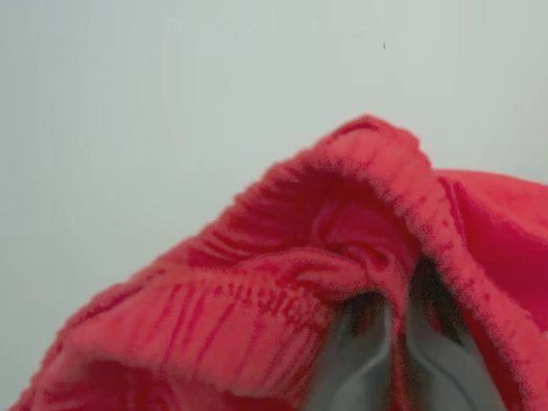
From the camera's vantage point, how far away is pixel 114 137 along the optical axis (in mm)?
597

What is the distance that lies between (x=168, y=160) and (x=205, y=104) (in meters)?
0.076

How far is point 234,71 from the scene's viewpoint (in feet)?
2.031

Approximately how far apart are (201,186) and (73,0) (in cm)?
23.0

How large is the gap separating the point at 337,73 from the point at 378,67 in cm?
6.2

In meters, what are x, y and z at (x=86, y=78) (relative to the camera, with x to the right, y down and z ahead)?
(-0.186, -0.128, 0.569)

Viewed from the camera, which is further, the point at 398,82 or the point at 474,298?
the point at 398,82

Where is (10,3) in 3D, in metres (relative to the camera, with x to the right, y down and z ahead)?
(-0.238, -0.185, 0.528)

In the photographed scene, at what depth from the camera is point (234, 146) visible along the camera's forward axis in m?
0.649

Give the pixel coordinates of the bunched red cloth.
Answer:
(301, 301)

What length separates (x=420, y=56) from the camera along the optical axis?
70.0 centimetres

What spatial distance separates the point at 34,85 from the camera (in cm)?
55.6

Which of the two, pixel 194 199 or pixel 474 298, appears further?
pixel 194 199

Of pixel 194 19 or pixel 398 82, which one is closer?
pixel 194 19

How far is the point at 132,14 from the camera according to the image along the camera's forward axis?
566 millimetres

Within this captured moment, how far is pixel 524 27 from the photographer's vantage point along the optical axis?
74.5cm

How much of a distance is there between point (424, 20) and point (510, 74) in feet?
0.640

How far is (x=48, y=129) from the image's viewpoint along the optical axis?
1.876 feet
